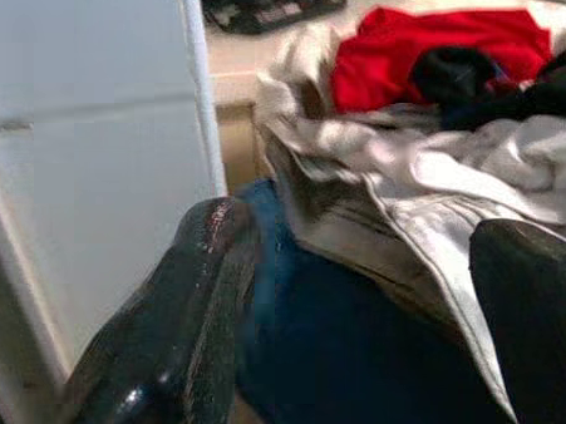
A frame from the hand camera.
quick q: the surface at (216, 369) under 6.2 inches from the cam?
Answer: Yes.
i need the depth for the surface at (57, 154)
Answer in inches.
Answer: About 12.3 inches.
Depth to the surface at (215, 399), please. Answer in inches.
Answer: About 2.8 inches.
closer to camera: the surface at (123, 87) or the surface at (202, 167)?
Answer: The surface at (123, 87).
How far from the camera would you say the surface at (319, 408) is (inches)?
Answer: About 11.0 inches.
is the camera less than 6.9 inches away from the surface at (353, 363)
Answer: No.
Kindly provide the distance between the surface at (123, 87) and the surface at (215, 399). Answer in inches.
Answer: About 10.4 inches.
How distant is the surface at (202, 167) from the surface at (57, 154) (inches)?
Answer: About 3.5 inches.
